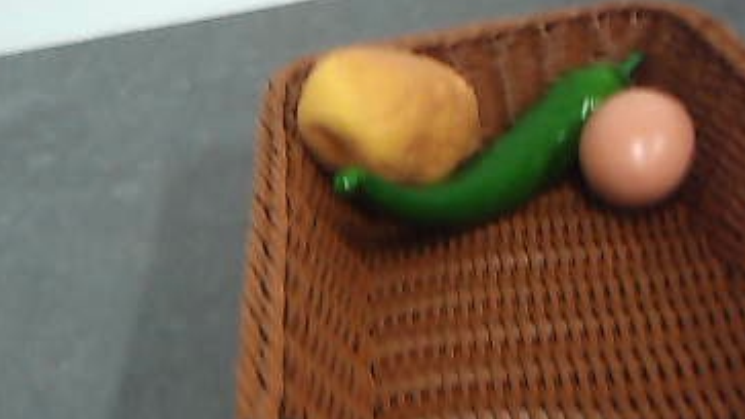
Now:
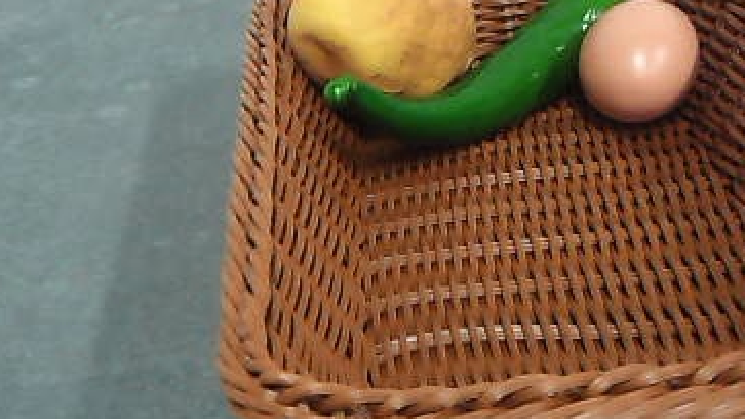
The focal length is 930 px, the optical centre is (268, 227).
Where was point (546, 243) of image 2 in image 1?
[551, 329]
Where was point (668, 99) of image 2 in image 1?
[666, 186]
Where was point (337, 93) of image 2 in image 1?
[346, 184]
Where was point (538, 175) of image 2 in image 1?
[542, 260]
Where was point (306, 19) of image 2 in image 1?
[316, 112]
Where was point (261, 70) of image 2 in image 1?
[272, 160]
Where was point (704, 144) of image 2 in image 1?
[704, 230]
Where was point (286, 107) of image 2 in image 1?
[296, 196]
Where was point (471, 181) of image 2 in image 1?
[476, 266]
